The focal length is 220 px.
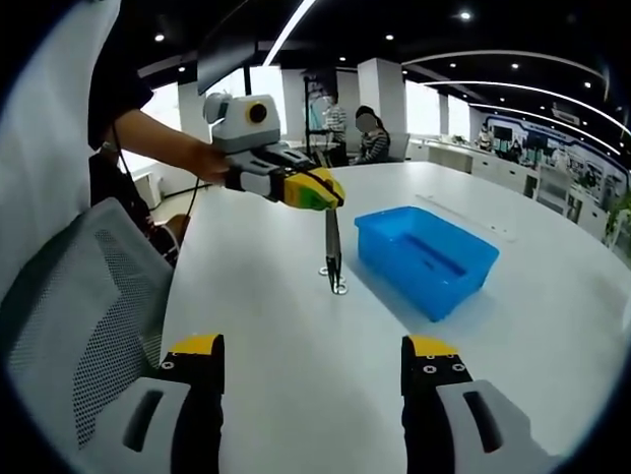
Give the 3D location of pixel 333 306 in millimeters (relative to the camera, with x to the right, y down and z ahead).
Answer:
(19, 74, 219)

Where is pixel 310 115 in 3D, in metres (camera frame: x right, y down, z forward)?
(-0.048, -1.167, 1.829)

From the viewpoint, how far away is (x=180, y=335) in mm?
180

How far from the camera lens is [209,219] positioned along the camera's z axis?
1.527 feet

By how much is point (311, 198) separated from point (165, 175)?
4.782 meters

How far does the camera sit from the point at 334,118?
2010mm

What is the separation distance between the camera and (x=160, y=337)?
0.204 m

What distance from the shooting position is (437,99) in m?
4.322

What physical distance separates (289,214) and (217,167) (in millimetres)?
235

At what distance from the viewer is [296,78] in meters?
3.692

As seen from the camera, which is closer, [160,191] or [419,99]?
[160,191]

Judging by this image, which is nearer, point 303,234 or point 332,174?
point 303,234

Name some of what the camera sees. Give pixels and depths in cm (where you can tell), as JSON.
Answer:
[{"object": "container", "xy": [416, 282], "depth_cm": 20.0}, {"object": "tweezers", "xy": [333, 243], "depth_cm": 20.1}, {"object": "table washers", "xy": [343, 290], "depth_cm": 24.0}, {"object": "mesh office chair", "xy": [80, 298]}]

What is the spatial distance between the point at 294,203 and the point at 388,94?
461.0 cm

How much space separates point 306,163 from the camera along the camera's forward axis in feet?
0.705

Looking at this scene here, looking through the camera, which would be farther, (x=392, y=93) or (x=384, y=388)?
(x=392, y=93)

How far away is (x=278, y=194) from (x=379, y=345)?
16.6 cm

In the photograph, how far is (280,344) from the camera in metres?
0.178
